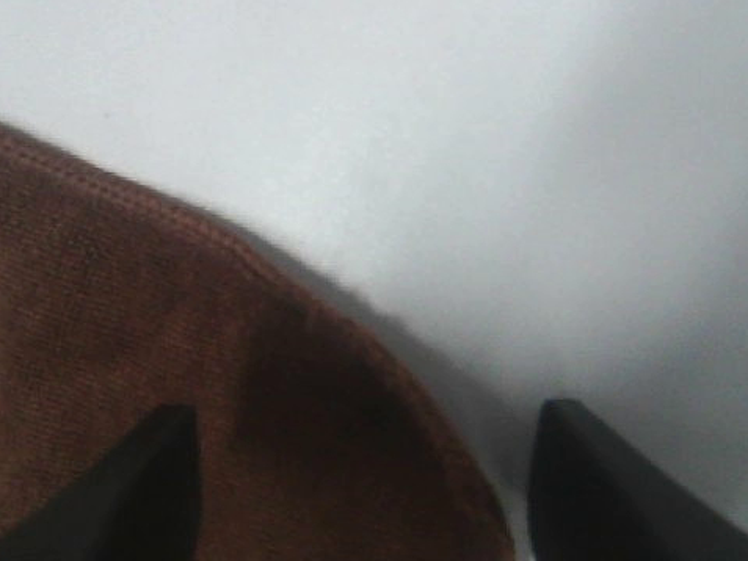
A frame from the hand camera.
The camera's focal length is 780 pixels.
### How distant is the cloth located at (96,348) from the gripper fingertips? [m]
0.06

